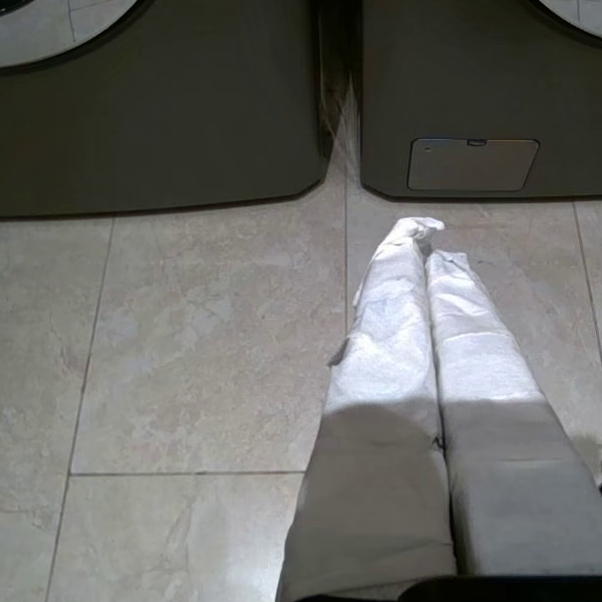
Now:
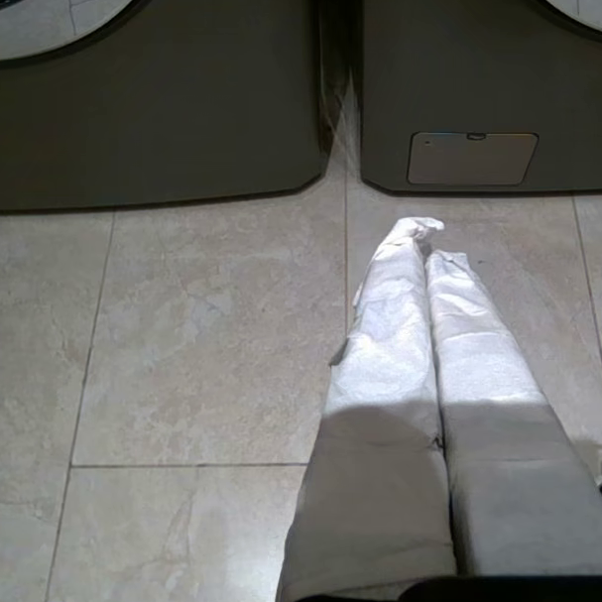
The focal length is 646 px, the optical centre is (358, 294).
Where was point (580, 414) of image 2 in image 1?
[581, 420]
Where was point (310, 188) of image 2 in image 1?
[310, 194]
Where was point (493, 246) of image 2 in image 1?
[493, 252]
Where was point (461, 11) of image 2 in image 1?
[462, 18]
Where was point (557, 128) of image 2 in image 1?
[558, 134]
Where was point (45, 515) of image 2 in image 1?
[43, 523]
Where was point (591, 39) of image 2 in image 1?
[592, 45]
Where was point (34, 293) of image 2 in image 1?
[32, 299]
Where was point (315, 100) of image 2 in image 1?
[315, 106]
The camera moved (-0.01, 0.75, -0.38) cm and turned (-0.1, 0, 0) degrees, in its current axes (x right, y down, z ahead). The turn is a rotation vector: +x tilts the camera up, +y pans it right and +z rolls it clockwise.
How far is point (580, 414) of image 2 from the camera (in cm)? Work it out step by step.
Match in image 1: (581, 420)
Lens distortion: small
With the camera's turn undone = (581, 420) rotated by (0.1, 0, 0) degrees = (581, 419)
Disparity in y = 419 - 414 = 5 px, too small to triangulate
Estimated depth ~ 84.0 cm
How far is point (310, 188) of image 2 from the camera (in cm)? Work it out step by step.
Match in image 1: (310, 194)
Lens distortion: small
With the camera's turn undone = (310, 194) rotated by (0.1, 0, 0) degrees = (310, 193)
Disparity in y = 193 - 188 = 5 px, too small to triangulate
Estimated depth ~ 101.0 cm
